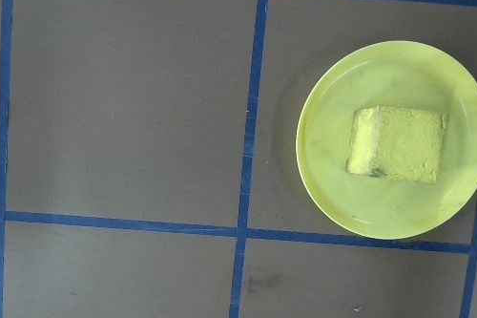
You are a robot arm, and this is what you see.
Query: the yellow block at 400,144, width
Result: 8.0cm wide.
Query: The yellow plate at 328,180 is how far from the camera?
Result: That's 43.3cm.
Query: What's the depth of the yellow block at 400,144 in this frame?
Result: 37.1cm from the camera.
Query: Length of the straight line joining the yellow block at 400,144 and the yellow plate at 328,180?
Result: About 7.9cm, straight-line.
